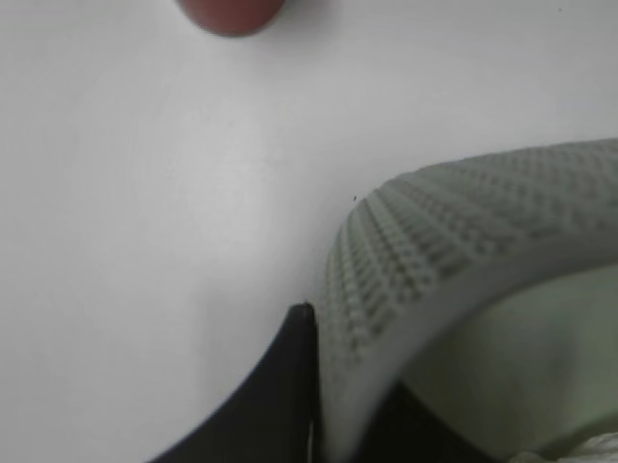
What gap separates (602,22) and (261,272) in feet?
0.718

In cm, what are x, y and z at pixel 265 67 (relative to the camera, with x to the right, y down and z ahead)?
(-2.2, -7.5, 24.1)

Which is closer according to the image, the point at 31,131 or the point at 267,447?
the point at 267,447

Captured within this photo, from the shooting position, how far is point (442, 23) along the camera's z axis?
245 mm

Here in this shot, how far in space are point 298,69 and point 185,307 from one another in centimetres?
13.5

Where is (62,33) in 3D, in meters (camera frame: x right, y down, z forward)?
(-0.121, -0.090, 0.235)

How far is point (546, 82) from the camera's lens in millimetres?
248

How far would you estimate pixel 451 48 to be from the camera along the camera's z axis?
0.806 feet

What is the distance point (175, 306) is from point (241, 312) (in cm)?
3.4

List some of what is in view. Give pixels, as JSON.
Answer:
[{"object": "basket", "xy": [435, 242]}]

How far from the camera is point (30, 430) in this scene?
245 millimetres

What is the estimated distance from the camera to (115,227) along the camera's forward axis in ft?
0.793

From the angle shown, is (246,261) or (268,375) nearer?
(268,375)

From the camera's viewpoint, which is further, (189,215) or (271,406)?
(189,215)

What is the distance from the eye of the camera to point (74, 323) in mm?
243

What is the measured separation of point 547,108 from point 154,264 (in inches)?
8.61

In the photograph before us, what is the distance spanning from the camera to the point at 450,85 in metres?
0.247

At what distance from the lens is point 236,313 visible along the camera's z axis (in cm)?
24.7
